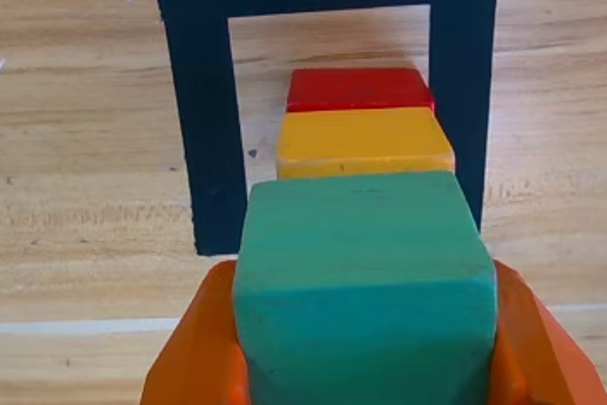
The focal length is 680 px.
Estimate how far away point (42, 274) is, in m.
0.255
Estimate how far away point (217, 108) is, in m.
0.224
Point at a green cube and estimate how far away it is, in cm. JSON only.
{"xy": [362, 312], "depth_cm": 11.4}
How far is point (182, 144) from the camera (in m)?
0.230
